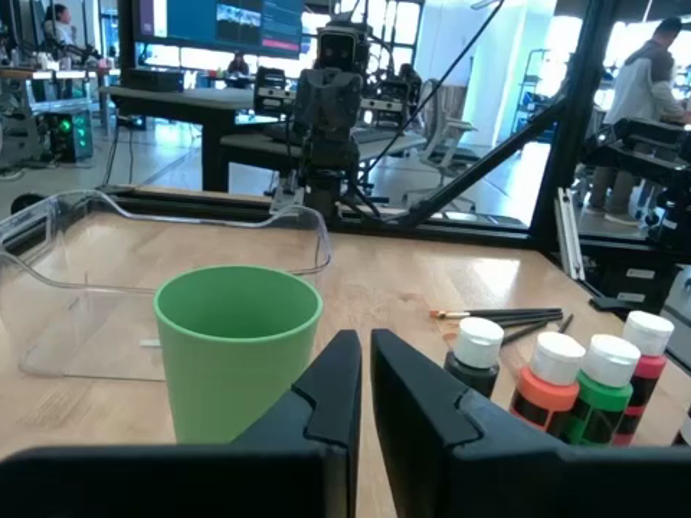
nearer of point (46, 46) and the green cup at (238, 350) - The green cup at (238, 350)
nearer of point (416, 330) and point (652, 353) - Point (652, 353)
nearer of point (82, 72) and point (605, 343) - Point (605, 343)
